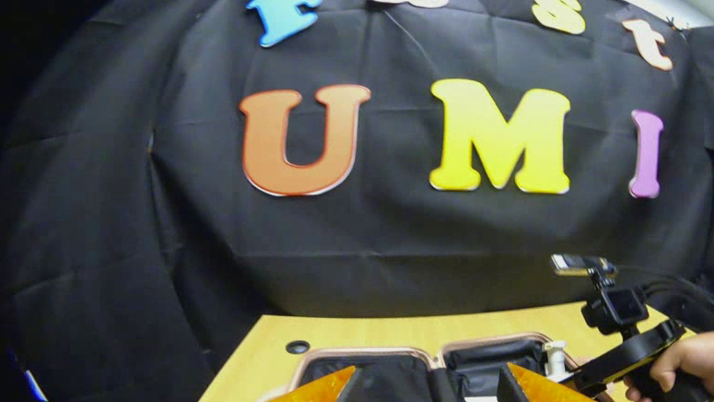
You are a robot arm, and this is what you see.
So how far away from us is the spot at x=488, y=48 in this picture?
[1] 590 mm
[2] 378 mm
1
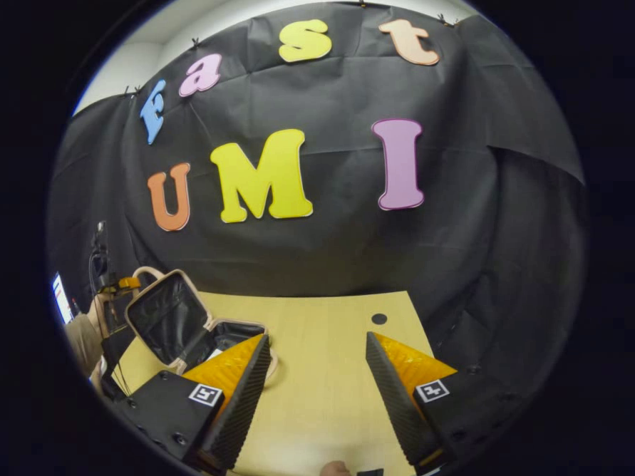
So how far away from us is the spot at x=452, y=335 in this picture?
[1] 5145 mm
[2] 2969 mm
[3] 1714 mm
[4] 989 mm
4
